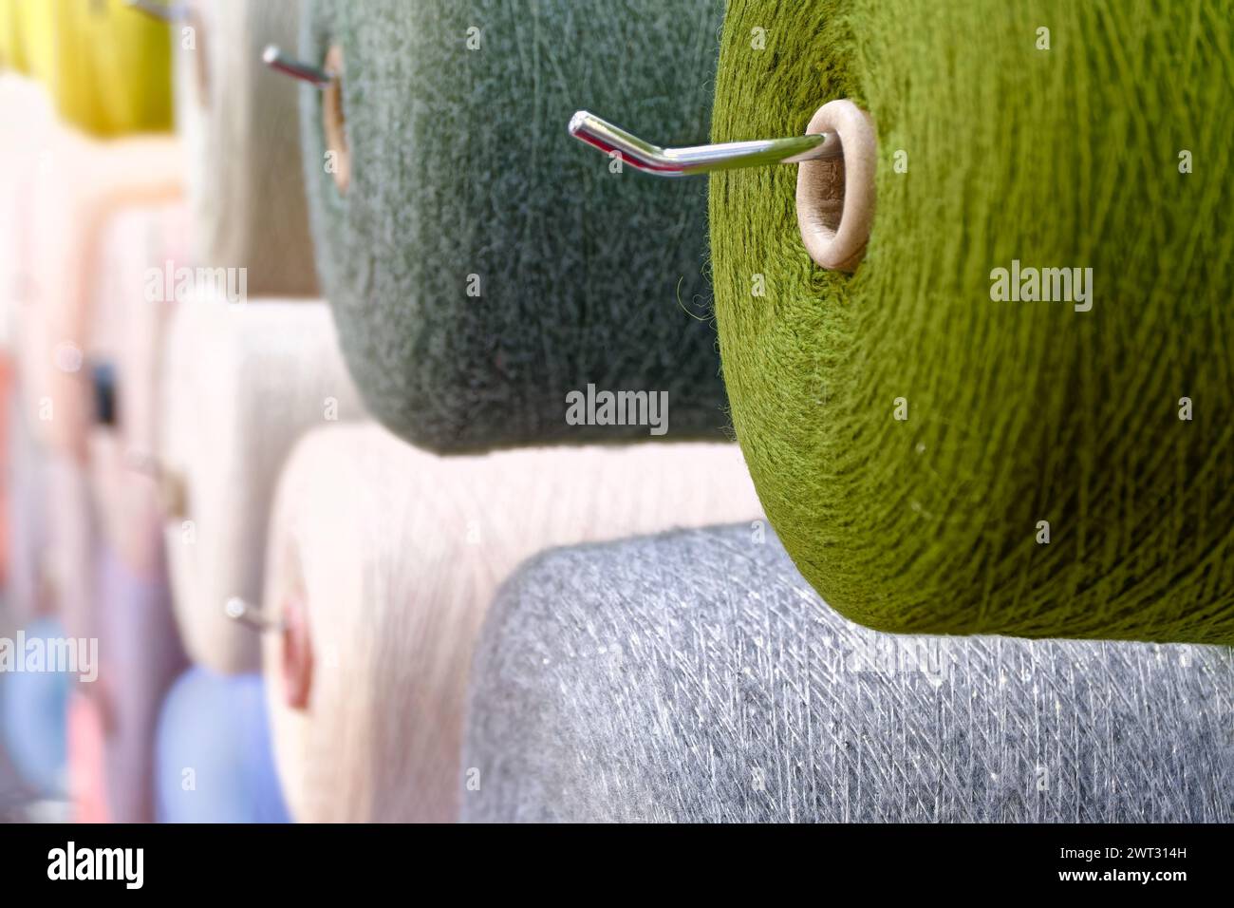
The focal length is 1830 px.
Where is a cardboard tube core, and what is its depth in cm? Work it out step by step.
Pixel: (838, 189)
Edge pixels: (831, 270), (847, 101)
Apparent size = √((847 - 831)² + (270 - 101)²) = 170 px
True size ≈ 2.9 cm
Depth = focal length × true size / apparent size = 1830 × 2.9 / 170 = 31.2 cm
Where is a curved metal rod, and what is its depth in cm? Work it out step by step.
Pixel: (701, 152)
Edge pixels: (570, 132), (842, 155)
Apparent size = √((842 - 570)² + (155 - 132)²) = 273 px
True size ≈ 4.9 cm
Depth = focal length × true size / apparent size = 1830 × 4.9 / 273 = 32.8 cm
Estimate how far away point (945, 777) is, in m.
0.411
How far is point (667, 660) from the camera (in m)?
0.445
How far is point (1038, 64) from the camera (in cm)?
28.4
